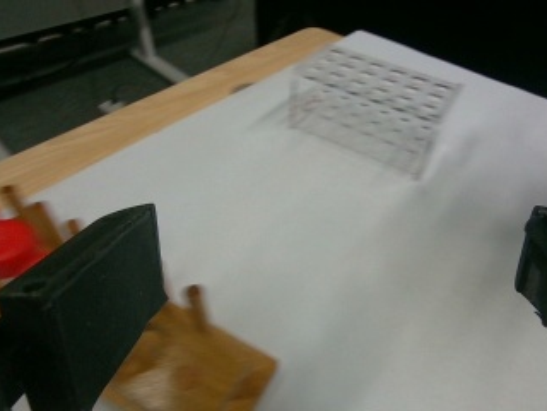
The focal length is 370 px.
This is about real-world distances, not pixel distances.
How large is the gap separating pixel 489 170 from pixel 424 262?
0.514 ft

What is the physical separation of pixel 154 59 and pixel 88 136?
4.851 feet

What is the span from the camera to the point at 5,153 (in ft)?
4.295

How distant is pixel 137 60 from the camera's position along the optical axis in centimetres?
181.2

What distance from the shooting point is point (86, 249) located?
70mm

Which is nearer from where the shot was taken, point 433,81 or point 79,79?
point 433,81

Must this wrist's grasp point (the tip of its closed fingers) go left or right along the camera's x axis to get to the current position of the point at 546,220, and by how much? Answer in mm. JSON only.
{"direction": "right", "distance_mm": 38}

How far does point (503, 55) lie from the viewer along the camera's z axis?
35.52 inches

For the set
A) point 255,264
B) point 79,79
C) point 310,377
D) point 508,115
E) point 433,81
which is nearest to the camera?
point 310,377

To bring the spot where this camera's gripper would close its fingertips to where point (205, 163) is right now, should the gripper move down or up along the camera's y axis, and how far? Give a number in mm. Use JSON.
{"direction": "up", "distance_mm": 50}

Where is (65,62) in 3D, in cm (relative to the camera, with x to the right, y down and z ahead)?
(-95.7, -66.2, 179.7)

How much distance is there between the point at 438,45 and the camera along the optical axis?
3.488ft

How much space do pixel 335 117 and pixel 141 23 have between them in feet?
5.177

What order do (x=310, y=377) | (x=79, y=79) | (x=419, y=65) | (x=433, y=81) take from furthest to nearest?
1. (x=79, y=79)
2. (x=419, y=65)
3. (x=433, y=81)
4. (x=310, y=377)

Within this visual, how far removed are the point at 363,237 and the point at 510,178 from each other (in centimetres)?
18.6

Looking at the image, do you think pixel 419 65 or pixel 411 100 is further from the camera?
pixel 419 65

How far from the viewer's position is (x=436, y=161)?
0.387m

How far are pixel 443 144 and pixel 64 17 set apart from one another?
1636mm

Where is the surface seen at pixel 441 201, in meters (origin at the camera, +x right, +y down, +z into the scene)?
(0.163, -0.004, 0.346)

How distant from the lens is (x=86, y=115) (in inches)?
59.43

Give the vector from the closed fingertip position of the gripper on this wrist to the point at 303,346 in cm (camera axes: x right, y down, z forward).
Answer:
(0.2, 8.8, 14.0)

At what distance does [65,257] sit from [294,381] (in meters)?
0.204

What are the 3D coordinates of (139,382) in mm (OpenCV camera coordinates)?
(-77, 102, 219)

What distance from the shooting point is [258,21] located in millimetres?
1490

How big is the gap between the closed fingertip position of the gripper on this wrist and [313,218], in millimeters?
220

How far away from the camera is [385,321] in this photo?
0.864ft
